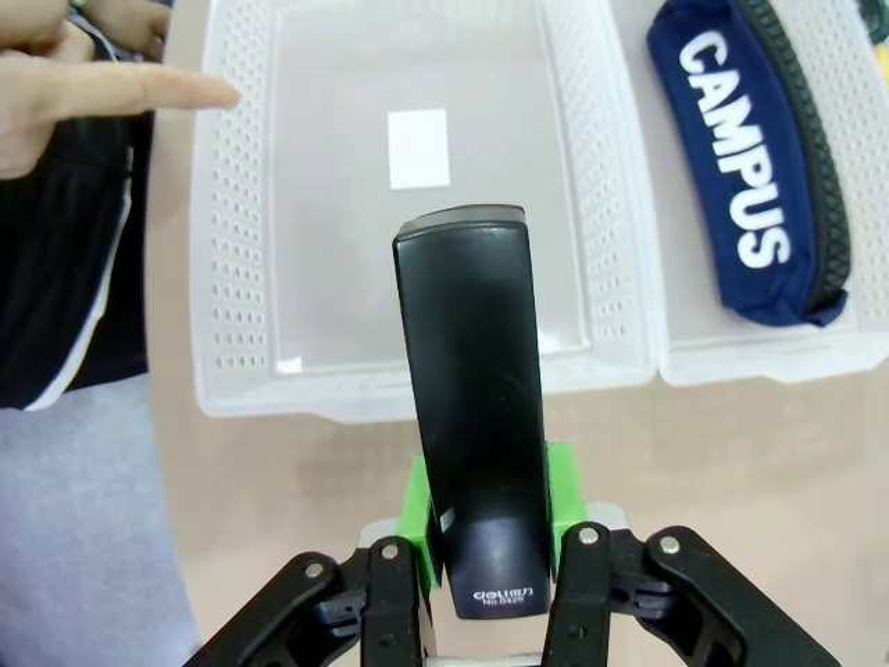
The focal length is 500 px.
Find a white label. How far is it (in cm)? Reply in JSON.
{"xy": [417, 147], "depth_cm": 29.1}
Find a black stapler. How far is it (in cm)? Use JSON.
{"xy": [474, 418], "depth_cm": 10.5}
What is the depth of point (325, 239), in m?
0.29
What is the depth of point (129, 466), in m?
1.22
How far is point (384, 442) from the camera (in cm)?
29.2
